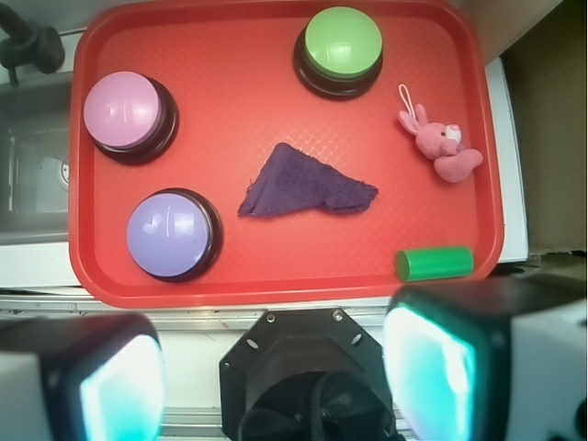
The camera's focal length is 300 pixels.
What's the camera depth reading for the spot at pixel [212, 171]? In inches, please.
~12.4 inches
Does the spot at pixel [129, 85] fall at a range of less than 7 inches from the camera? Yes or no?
No
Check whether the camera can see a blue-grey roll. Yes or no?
No
